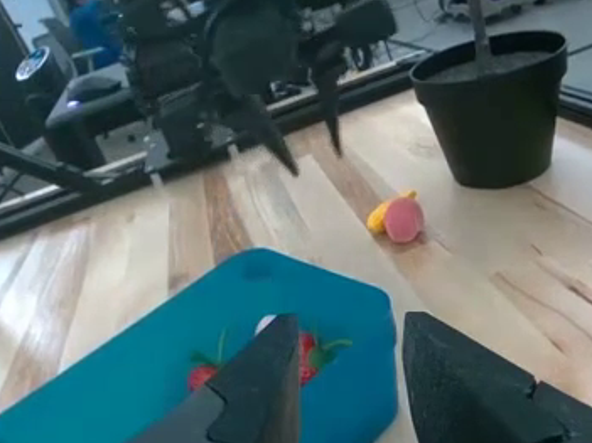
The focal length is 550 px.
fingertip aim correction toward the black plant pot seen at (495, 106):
right 13.3 cm, then up 0.4 cm
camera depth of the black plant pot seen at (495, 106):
40.6 cm
